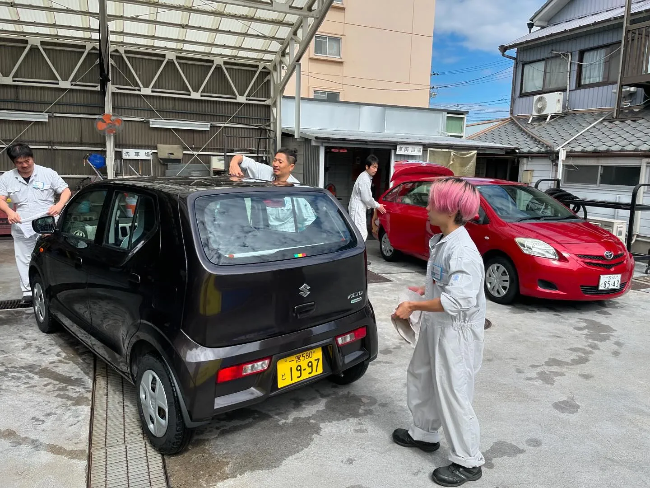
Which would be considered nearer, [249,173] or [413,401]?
[413,401]

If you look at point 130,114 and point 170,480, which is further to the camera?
point 130,114

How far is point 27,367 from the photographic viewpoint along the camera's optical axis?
3787mm

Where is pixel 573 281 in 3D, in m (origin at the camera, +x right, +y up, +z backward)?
(2.76, -0.42, -5.33)

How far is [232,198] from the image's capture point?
276 centimetres

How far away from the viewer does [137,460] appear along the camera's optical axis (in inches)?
104

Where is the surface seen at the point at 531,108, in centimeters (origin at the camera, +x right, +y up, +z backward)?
(667, 437, -1551)

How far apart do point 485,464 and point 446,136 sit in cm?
1252

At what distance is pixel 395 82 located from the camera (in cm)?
1962

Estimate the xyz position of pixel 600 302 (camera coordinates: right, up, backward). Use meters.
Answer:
(3.48, -0.74, -6.07)

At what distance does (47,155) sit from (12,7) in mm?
3147

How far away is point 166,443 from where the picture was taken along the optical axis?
2.62 metres

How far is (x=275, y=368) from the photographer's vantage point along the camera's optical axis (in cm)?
266

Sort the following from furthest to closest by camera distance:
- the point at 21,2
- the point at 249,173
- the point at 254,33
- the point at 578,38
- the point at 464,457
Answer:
1. the point at 578,38
2. the point at 254,33
3. the point at 21,2
4. the point at 249,173
5. the point at 464,457

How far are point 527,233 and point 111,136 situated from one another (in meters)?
9.31

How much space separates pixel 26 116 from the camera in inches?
412

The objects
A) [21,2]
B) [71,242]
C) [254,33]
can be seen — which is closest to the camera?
[71,242]

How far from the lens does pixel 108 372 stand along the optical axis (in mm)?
3754

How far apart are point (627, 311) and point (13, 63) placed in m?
12.3

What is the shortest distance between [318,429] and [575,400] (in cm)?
192

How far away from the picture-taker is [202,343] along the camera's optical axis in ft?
7.99

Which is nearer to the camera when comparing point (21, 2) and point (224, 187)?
point (224, 187)

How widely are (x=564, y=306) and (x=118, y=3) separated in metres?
9.58
